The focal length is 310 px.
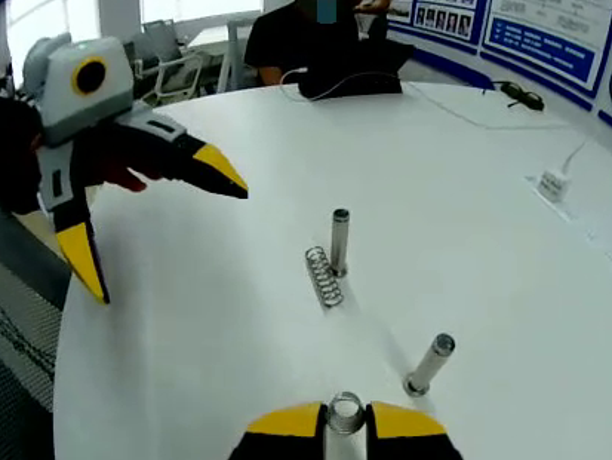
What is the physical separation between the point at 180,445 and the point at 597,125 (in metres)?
2.397

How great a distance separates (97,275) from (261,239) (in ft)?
0.500

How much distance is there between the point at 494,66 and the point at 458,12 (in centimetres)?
72.8

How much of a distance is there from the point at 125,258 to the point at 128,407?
14.5 cm

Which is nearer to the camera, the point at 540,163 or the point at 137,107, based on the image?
the point at 137,107

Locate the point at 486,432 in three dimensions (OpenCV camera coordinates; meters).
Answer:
(0.109, 0.125, 0.139)

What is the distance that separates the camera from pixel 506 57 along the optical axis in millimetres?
1880

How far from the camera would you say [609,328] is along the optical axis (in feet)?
0.580

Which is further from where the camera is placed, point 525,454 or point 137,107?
point 137,107

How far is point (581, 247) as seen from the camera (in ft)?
0.856

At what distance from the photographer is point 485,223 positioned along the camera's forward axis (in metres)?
0.290

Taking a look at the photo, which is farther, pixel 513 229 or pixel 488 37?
pixel 488 37

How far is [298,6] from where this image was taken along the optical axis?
30.40 inches

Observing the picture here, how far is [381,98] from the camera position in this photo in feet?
1.935

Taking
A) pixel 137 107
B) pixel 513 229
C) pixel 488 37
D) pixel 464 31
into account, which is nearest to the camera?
pixel 137 107

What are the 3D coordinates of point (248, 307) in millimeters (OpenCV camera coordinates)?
(-43, 56, 222)

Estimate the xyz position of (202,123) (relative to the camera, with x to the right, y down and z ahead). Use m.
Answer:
(-0.182, -0.183, 0.498)

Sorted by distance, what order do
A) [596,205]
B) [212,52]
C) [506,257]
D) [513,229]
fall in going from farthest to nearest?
[212,52], [596,205], [513,229], [506,257]

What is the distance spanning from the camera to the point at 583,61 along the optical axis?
120.7cm

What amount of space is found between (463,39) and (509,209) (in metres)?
2.945

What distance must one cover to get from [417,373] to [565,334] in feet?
0.509

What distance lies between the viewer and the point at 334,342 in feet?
0.652

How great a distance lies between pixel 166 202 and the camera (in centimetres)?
32.5
